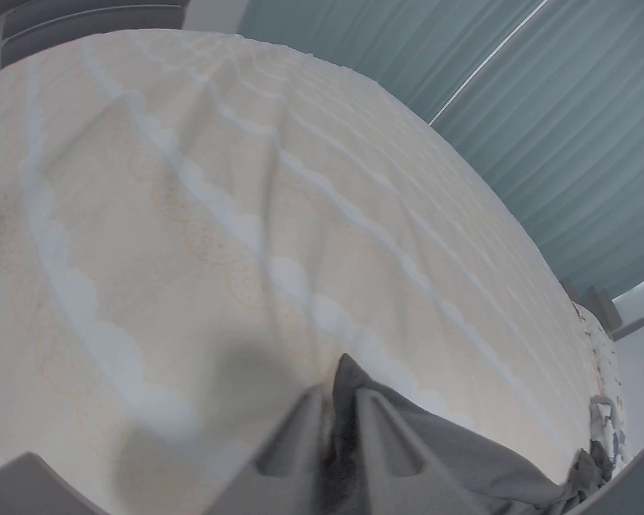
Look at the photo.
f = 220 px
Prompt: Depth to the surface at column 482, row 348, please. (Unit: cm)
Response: Around 15.0 centimetres.

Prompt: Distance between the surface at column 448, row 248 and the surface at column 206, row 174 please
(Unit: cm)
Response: Around 22.0 centimetres.

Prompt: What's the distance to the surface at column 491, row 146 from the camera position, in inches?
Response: Around 36.8 inches.

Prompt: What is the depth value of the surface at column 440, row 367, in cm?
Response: Around 11.9 centimetres.

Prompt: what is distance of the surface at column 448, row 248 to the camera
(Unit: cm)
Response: Around 21.2 centimetres.

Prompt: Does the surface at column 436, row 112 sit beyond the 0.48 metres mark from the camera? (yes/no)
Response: Yes.

